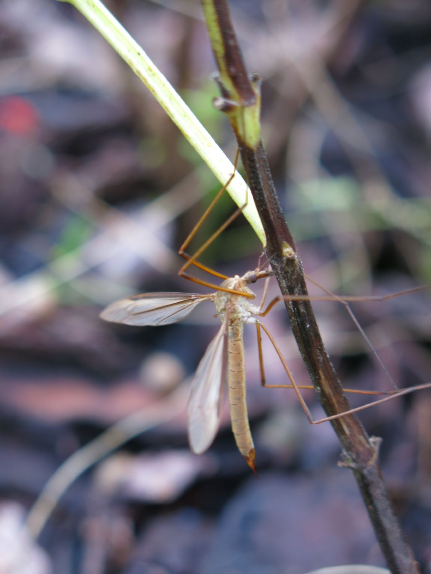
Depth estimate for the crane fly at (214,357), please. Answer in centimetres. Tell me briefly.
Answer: Somewhere near 7.0 centimeters.
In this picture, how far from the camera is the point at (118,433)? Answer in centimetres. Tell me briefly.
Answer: 10.2 centimeters from the camera.
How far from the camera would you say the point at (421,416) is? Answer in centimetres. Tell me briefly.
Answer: Close to 10.0 centimeters.
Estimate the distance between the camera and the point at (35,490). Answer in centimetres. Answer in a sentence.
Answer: I'd estimate 9.9 centimeters.
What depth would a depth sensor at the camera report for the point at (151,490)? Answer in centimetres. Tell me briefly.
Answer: Around 9.5 centimeters.
